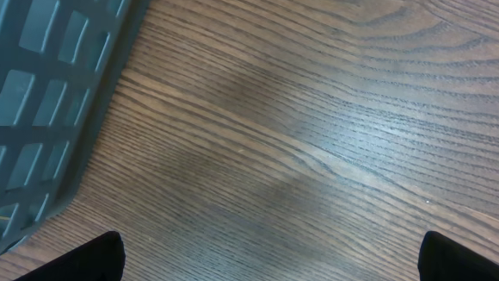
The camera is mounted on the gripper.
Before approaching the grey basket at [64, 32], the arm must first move 0.100 m to the left and 0.063 m up.
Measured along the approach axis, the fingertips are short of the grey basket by 0.077 m.
